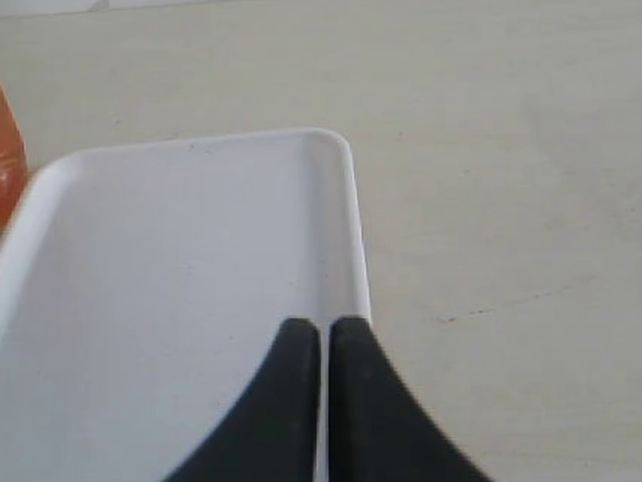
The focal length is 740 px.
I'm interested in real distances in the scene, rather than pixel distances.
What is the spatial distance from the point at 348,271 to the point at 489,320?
75 millimetres

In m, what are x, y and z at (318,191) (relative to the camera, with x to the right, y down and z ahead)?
(-0.001, -0.029, 0.438)

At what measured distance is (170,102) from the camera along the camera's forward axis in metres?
0.536

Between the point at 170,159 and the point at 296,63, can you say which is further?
the point at 296,63

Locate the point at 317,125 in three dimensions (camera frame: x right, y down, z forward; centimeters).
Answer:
(-0.3, -7.8, 49.6)

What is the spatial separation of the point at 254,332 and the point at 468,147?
18.9 cm

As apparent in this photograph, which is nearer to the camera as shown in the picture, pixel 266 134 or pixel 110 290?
pixel 110 290

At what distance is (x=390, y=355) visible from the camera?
13.53 inches

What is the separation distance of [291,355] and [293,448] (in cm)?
2.2

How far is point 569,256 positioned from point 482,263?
45mm

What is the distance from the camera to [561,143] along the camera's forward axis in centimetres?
45.5

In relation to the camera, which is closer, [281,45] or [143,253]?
[143,253]

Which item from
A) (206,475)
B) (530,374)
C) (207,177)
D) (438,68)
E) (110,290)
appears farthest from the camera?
(438,68)

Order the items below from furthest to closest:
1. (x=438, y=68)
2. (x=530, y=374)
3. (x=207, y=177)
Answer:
1. (x=438, y=68)
2. (x=207, y=177)
3. (x=530, y=374)

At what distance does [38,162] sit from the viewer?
491 millimetres

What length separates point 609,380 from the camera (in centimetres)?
32.3

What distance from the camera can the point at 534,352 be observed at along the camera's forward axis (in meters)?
0.338

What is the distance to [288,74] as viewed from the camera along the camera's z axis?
0.553 meters

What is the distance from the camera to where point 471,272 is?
37.9cm

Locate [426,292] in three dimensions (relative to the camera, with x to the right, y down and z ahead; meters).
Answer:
(0.053, 0.025, 0.371)

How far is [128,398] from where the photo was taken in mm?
340

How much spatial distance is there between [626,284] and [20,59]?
0.504 meters

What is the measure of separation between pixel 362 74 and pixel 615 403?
0.311 metres
